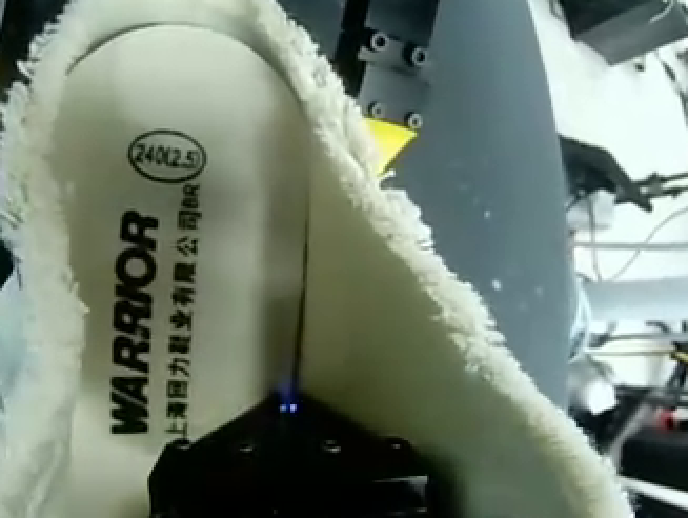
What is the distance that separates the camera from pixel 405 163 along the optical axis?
0.530 ft

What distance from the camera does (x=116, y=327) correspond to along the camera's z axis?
0.294ft

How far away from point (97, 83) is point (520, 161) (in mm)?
186

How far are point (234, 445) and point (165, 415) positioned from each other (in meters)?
0.023

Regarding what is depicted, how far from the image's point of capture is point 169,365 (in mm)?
95

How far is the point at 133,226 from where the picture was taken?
9.1 cm

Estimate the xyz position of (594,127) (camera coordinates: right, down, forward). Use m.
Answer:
(1.126, -0.558, 1.686)

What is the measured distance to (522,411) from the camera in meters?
0.061

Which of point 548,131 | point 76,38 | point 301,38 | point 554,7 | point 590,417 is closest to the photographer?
point 76,38

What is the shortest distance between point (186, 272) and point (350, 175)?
0.141 ft

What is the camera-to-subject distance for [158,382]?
0.308 ft

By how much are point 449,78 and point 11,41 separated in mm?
167

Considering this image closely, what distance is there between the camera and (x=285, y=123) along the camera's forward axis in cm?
10.1

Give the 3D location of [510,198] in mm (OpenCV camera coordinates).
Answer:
(77, -27, 195)

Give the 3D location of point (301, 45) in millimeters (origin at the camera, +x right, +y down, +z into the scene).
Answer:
(-8, -48, 91)

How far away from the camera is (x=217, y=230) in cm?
10.0

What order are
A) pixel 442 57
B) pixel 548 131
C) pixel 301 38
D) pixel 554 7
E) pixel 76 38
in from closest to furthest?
pixel 76 38 < pixel 301 38 < pixel 442 57 < pixel 548 131 < pixel 554 7

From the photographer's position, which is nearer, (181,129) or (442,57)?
(181,129)

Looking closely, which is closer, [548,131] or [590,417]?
[548,131]

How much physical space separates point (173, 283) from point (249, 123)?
0.136ft

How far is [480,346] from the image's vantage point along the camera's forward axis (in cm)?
7.1

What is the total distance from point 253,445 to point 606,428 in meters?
1.046

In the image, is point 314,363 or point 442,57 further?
point 442,57
